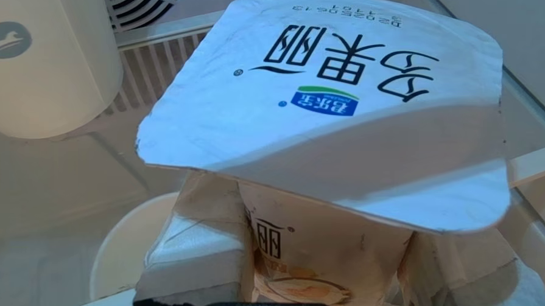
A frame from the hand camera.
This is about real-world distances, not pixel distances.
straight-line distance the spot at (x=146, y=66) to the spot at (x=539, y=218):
15.0 inches
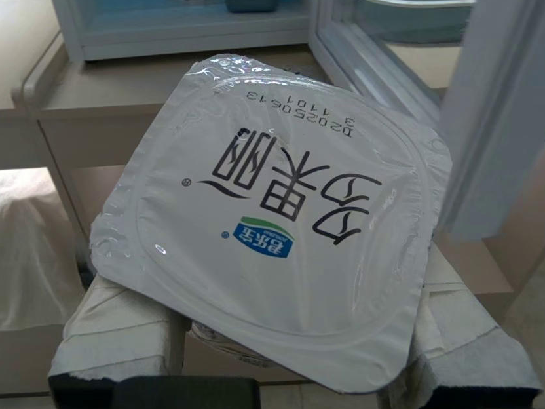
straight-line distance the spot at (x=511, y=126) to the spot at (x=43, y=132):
21.4 inches
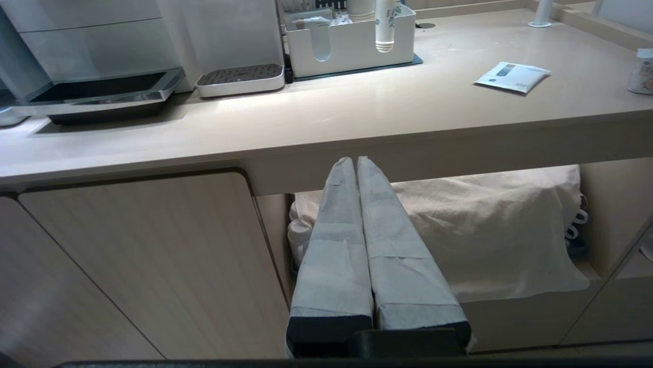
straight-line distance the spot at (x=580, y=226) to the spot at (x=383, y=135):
27.7 inches
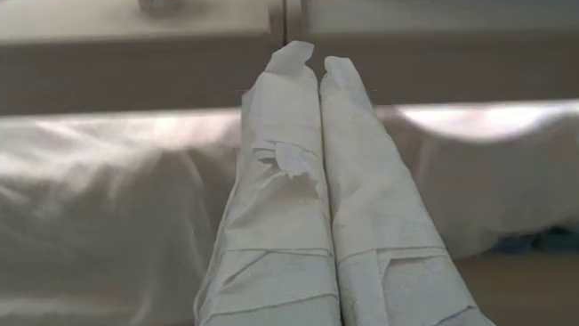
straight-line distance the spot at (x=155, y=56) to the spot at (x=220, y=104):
3.5 inches
